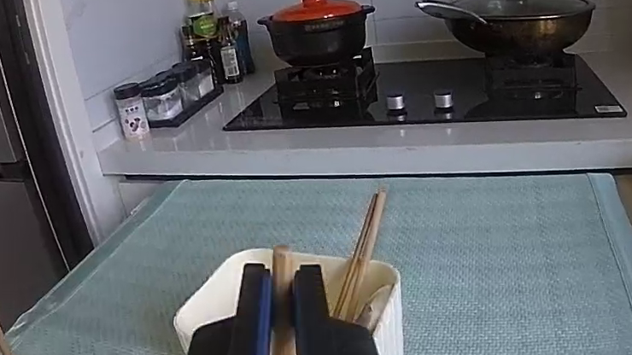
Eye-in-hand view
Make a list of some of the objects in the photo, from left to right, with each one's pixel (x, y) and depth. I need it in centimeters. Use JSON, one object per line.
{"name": "spice jar", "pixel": [131, 107], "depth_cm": 104.6}
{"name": "spice jar", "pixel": [161, 96], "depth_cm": 109.7}
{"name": "spice jar", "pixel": [205, 81], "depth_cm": 126.2}
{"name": "black pot", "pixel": [333, 39], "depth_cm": 105.8}
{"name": "black gas stove", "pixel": [360, 91], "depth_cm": 106.9}

